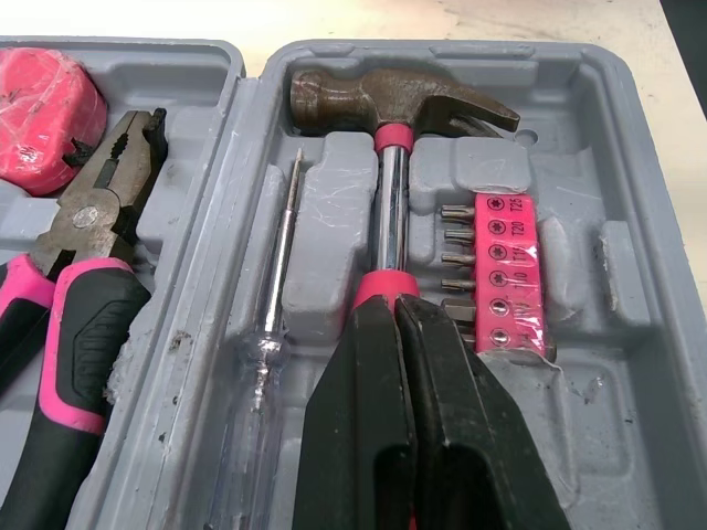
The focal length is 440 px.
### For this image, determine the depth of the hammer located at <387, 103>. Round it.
roughly 14 centimetres

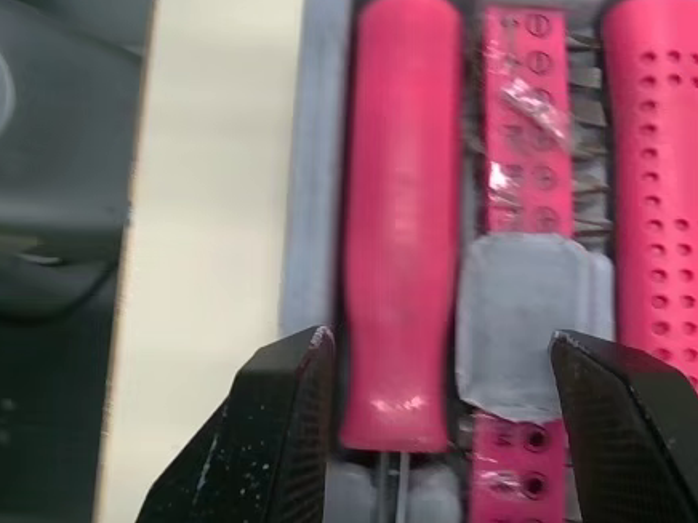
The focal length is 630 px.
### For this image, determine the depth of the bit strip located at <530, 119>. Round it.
roughly 12 centimetres

